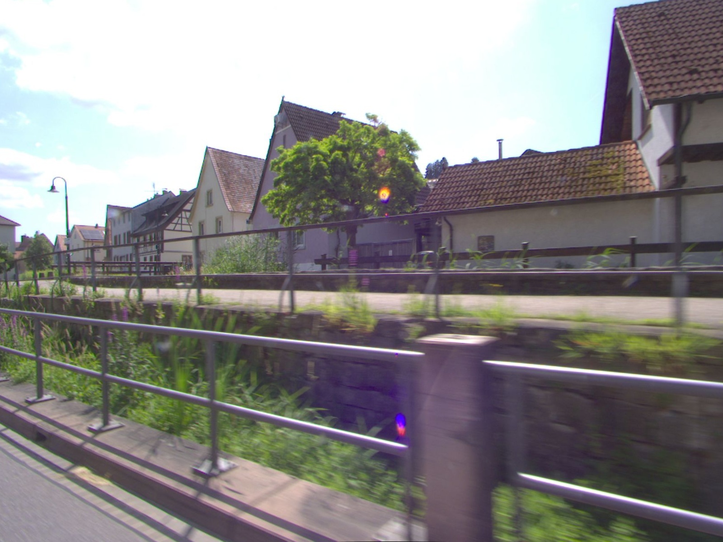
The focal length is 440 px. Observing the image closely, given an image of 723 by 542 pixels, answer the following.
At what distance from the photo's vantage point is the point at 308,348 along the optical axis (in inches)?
195

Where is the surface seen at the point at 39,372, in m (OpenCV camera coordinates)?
(-4.53, 1.38, 6.53)

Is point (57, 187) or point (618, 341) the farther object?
point (57, 187)

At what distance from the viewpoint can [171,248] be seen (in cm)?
5397

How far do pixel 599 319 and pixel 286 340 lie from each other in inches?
130

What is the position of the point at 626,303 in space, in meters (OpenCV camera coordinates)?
(2.95, 0.34, 4.76)

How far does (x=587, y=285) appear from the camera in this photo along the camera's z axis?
5.93m

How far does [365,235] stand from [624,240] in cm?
1462

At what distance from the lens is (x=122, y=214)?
67.2 metres

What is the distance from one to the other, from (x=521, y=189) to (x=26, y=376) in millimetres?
12121

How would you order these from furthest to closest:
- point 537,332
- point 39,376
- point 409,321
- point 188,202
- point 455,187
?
point 188,202
point 455,187
point 39,376
point 409,321
point 537,332

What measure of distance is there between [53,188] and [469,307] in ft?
84.4

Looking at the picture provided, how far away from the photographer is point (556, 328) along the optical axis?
3.31m

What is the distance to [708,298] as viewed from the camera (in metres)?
5.12

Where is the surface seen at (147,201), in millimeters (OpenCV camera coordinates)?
(-29306, -9173, 63179)

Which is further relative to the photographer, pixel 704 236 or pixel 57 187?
pixel 57 187

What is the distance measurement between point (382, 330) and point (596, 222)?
10176mm

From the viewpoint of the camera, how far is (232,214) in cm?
3941

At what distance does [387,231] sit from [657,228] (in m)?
15.9

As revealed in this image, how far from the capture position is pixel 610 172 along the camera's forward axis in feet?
39.8

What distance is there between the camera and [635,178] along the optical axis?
37.9 ft

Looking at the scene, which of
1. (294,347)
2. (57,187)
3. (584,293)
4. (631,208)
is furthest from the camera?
(57,187)
